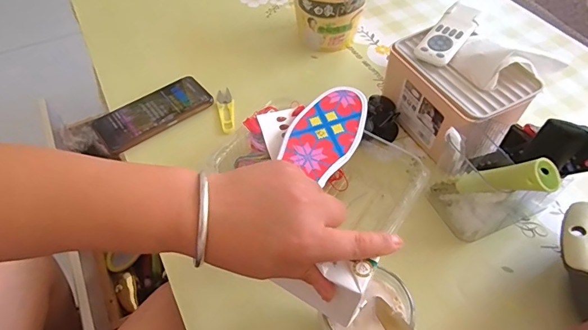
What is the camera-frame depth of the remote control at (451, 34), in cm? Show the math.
Edge pixels: (472, 7), (425, 62)
Physical size parallel to the image plane ≈ 9.6 cm
Apparent size = √((472 - 425)² + (62 - 7)²) = 72 px
Focal length ≈ 400 px
Distance from the camera = focal length × physical size / apparent size = 400 × 9.6 / 72 = 53.3 cm
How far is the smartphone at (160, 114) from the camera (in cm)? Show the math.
Edge pixels: (101, 139), (204, 88)
Physical size parallel to the image plane ≈ 16.8 cm
Apparent size = √((204 - 101)² + (139 - 88)²) = 115 px
Distance from the camera = focal length × physical size / apparent size = 400 × 16.8 / 115 = 58.4 cm
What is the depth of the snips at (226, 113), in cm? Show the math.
Edge pixels: (221, 89), (230, 133)
Physical size parallel to the image plane ≈ 6.7 cm
Apparent size = √((230 - 221)² + (133 - 89)²) = 45 px
Distance from the camera = focal length × physical size / apparent size = 400 × 6.7 / 45 = 59.6 cm
